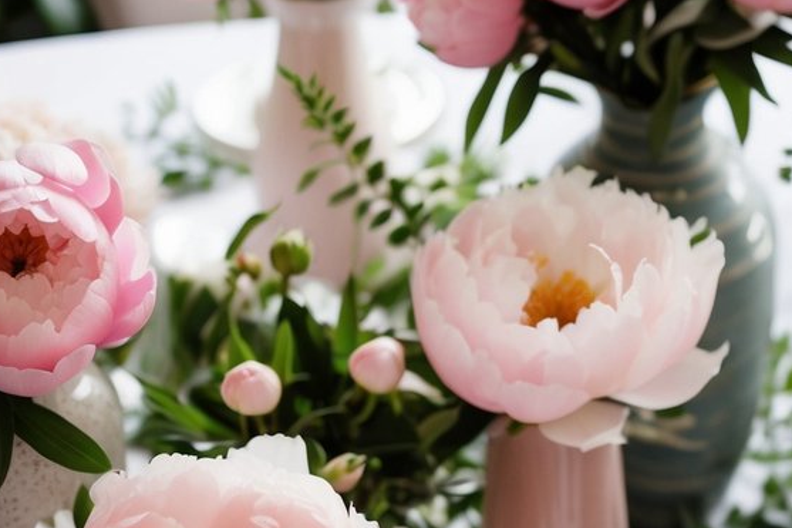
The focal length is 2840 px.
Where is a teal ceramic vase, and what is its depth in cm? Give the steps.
Location: (737, 319)
Edge pixels: (688, 97), (698, 515)
Apparent size = sqrt((698 - 688)**2 + (515 - 97)**2) = 418 px
Physical size ~ 22.0 cm
Depth = focal length * physical size / apparent size = 2840 * 22.0 / 418 = 149.5 cm
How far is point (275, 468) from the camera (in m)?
1.176
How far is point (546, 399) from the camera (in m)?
1.271
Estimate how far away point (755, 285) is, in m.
1.493
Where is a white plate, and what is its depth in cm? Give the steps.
Location: (255, 80)
Edge pixels: (191, 111), (442, 97)
Apparent size = sqrt((442 - 191)**2 + (111 - 97)**2) = 251 px
Physical size ~ 16.3 cm
Depth = focal length * physical size / apparent size = 2840 * 16.3 / 251 = 184.4 cm
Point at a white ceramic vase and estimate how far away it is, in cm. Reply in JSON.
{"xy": [306, 147], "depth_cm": 167.6}
